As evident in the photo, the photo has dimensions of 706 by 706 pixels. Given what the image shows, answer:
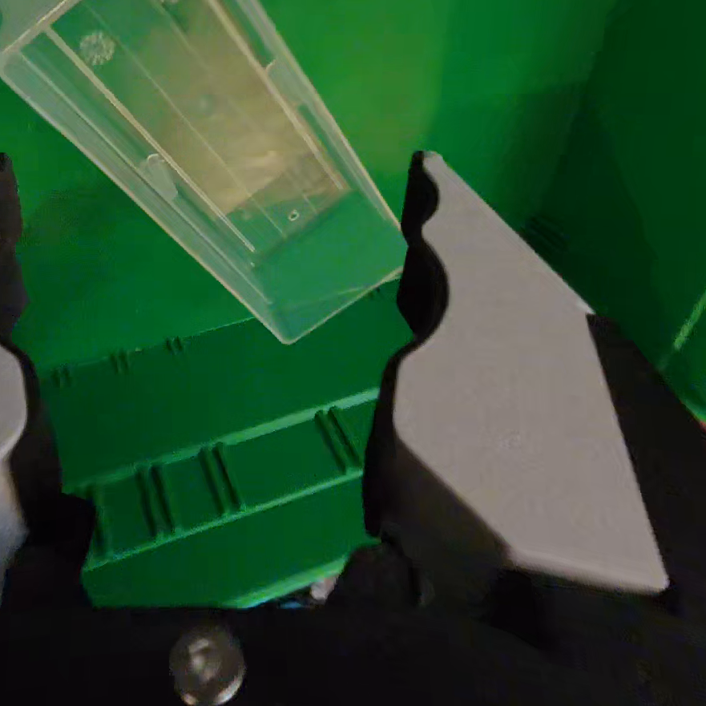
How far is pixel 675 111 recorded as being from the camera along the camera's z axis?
245mm

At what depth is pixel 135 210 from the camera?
208 millimetres

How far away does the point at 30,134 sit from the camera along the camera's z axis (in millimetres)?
170

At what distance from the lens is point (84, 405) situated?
242mm

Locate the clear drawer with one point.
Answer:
(177, 105)

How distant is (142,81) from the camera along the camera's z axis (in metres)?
0.147

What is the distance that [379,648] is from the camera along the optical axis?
2.28 inches

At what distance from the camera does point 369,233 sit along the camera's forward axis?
208 millimetres

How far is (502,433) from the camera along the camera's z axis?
0.081m
